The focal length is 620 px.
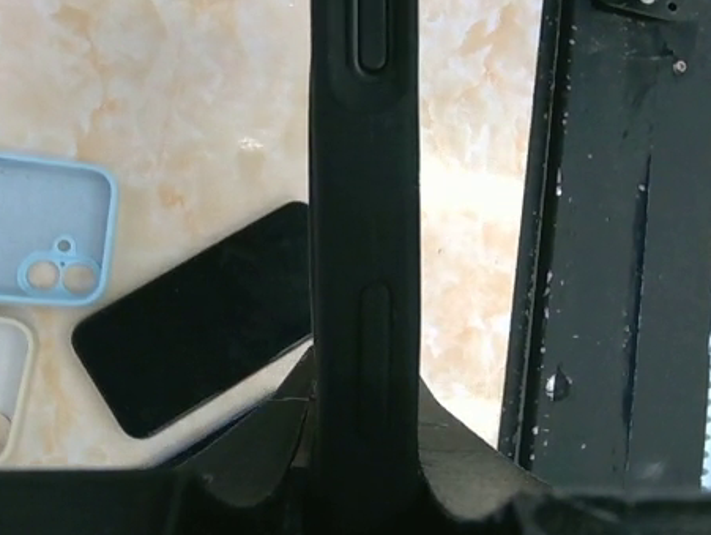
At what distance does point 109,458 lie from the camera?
317mm

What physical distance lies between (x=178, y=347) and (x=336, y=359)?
0.902 ft

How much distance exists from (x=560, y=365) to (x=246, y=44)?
0.267 m

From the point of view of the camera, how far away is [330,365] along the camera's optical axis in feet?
0.223

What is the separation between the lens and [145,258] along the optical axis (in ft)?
1.096

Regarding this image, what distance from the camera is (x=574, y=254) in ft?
1.260

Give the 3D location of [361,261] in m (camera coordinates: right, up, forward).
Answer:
(0.001, 0.001, 0.067)

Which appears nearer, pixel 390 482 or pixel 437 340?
pixel 390 482

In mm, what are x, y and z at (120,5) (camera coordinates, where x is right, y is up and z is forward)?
(-133, 148, 350)

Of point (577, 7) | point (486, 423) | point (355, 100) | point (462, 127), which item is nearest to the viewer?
point (355, 100)

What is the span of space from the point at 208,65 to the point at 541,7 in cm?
21.9

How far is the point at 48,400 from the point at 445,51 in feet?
1.001

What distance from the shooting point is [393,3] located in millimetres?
66

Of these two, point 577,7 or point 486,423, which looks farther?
point 577,7

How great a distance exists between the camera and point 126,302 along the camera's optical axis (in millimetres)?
324

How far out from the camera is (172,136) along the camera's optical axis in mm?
346

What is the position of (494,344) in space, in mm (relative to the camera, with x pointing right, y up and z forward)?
(83, -46, 369)

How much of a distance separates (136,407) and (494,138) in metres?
0.262

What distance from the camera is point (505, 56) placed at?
39.7cm

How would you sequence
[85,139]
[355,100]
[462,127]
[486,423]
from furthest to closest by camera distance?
[462,127], [486,423], [85,139], [355,100]

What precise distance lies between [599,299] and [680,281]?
0.191 feet

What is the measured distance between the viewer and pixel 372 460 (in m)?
0.069

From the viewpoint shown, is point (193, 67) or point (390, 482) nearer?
point (390, 482)
